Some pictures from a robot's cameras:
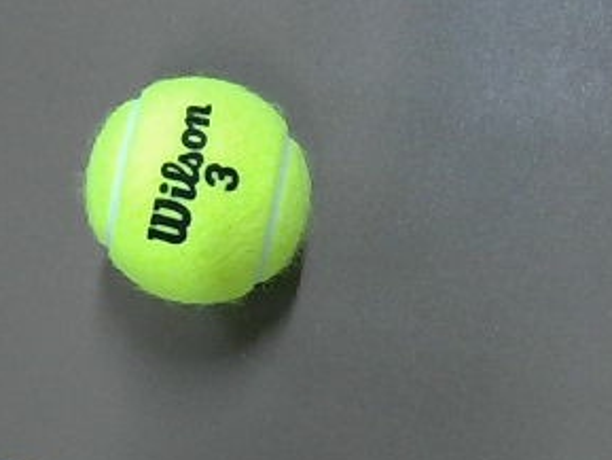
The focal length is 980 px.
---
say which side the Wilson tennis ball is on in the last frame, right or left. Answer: Left
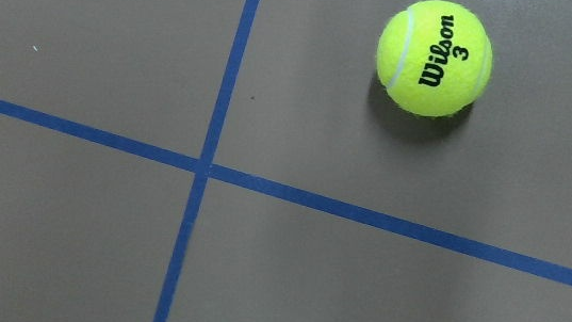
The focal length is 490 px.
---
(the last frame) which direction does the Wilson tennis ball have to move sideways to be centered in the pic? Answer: Left
